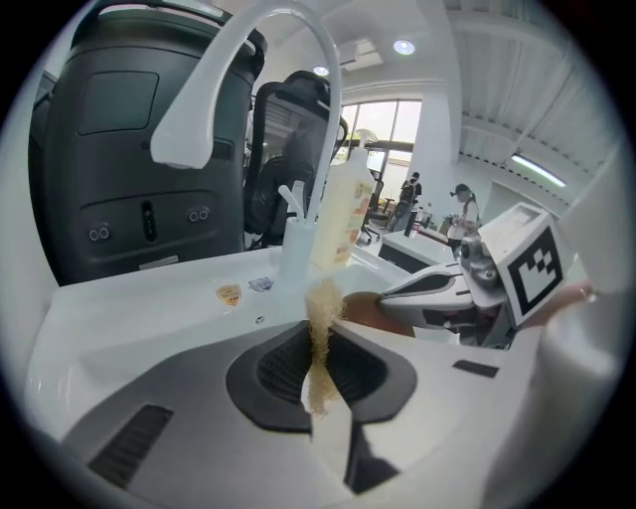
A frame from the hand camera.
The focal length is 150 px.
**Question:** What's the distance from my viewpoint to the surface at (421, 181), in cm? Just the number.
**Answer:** 339.2

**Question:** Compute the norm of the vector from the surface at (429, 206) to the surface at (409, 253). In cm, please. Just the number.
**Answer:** 393.3

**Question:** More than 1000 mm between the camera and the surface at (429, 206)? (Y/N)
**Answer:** Y

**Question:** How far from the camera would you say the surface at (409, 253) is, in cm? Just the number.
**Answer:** 67.3

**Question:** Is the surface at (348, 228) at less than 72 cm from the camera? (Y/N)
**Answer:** Y

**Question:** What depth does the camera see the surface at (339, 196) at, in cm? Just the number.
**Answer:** 27.4

